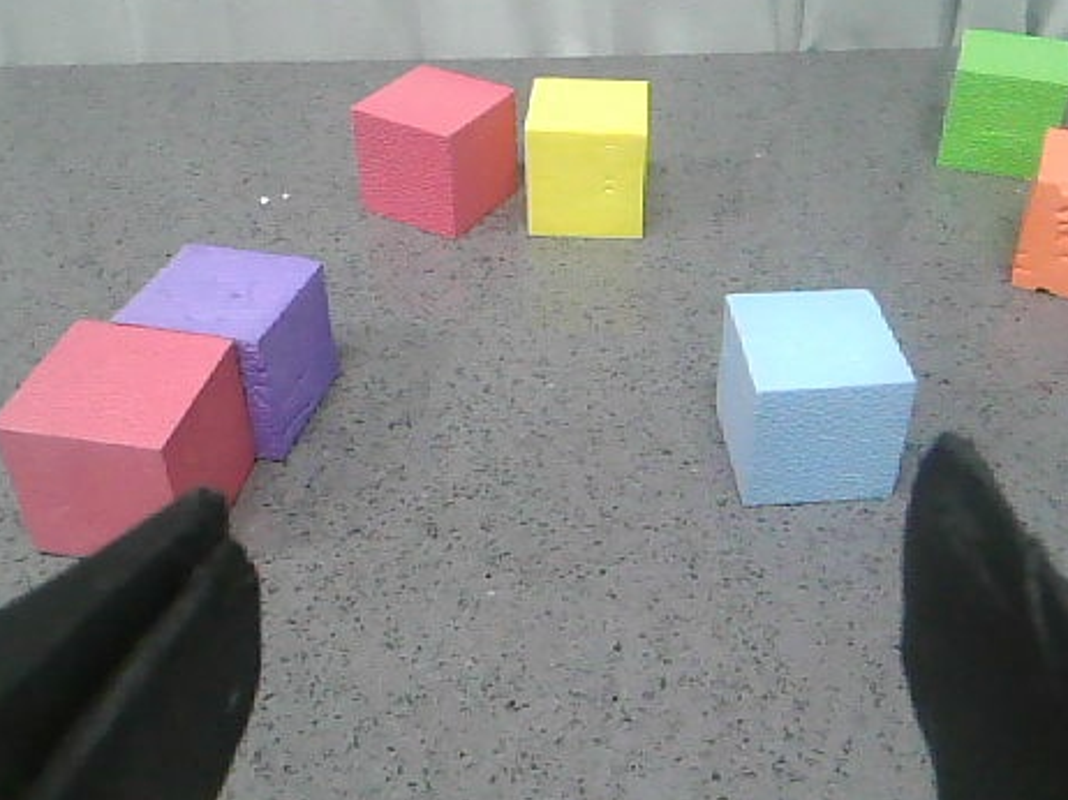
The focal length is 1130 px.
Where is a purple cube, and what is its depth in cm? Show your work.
Location: (264, 299)
Endpoints: (176, 254), (323, 392)
Apparent span = sqrt((323 - 176)^2 + (392 - 254)^2) = 202 px
Actual span: about 8.0 cm
Distance from the camera = focal length * actual span / apparent span = 1130 * 8.0 / 202 = 44.8 cm
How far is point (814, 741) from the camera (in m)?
0.358
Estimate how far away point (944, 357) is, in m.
0.515
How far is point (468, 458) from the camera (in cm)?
45.7
